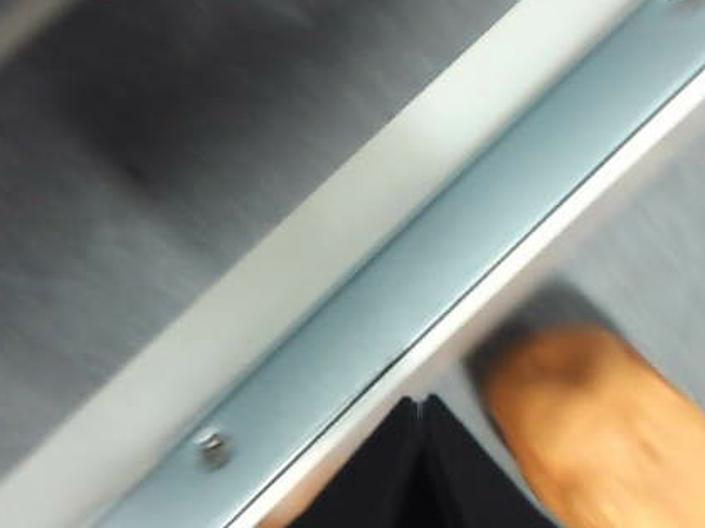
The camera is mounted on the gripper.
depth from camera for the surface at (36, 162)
25.5 centimetres, roughly.
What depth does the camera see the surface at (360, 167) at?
The surface at (360, 167) sits about 26.2 centimetres away.
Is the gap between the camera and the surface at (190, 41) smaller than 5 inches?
No
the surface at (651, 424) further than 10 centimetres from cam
Yes
